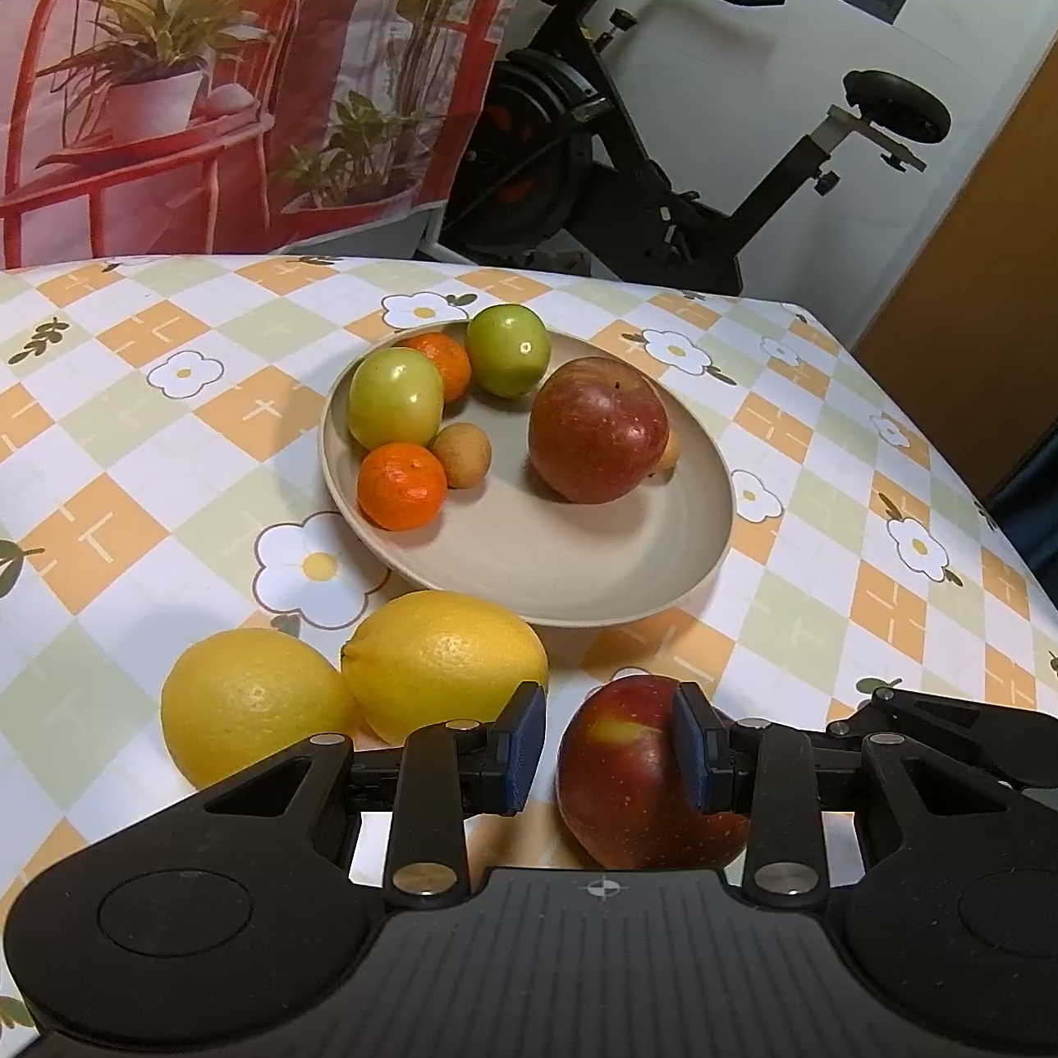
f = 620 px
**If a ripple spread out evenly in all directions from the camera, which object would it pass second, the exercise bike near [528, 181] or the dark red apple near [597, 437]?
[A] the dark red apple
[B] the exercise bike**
[B] the exercise bike

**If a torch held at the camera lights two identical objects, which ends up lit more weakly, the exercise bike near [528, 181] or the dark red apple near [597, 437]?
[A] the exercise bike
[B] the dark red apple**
[A] the exercise bike

